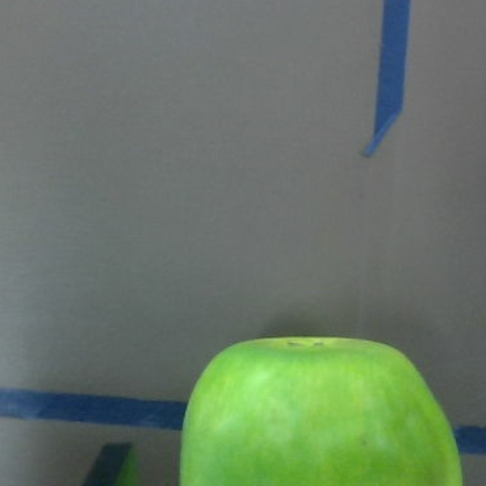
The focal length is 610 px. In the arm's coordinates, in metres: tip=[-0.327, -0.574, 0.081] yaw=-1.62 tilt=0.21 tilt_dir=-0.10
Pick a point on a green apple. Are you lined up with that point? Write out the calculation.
Green apple: at (271, 480)
Going straight down, the gripper lands at: (312, 438)
Offset right in the picture ≈ -0.012 m
Offset up in the picture ≈ -0.012 m
Picture right, in the arm's axes = (cos(yaw), sin(yaw)) = (cos(-1.62), sin(-1.62)) = (-0.049, -0.999)
Picture up, in the arm's axes = (-sin(yaw), cos(yaw)) = (0.999, -0.049)
Move = offset right × picture right + offset up × picture up = -0.012 × (-0.049, -0.999) + (-0.012) × (0.999, -0.049) = (-0.011, 0.013) m
New position = tip + move = (-0.327, -0.574) + (-0.011, 0.013) = (-0.338, -0.561) m
Length of the move = √((-0.011)² + 0.013²) = 0.017 m
Lined up (within 0.02 m)? 0.017 < 0.02, so yes
